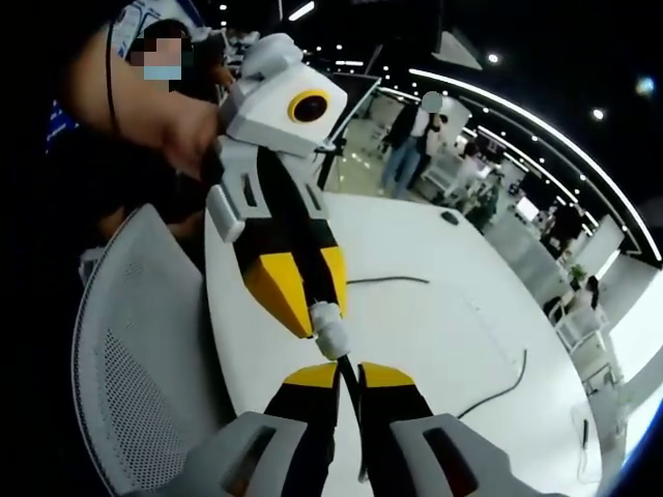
Camera distance of the spot at pixel 500,119?
a) 10.7 ft b) 2.6 ft c) 21.6 ft d) 5.3 ft

a

Please compare the gland at 326,329 and the spot at pixel 472,212 and say which is nearer to the camera.
a) the gland at 326,329 b) the spot at pixel 472,212

a

Find which of the spot at pixel 264,395 and the spot at pixel 455,178 lies farther from the camera.
a) the spot at pixel 455,178 b) the spot at pixel 264,395

a

I want to know how far the spot at pixel 474,90 is from the camera.
a) 9.8 ft b) 19.1 ft

a

How far off is the spot at pixel 204,402 from whoever took this picture?
a) 0.9 ft b) 0.6 ft

b

Does the gap between the lens and the spot at pixel 240,224 exceed 0.8 ft?
a) Yes b) No

b

Measure the gland at 326,329 to the spot at pixel 474,90, straight line.
a) 54.2 ft b) 31.0 ft c) 17.7 ft

c

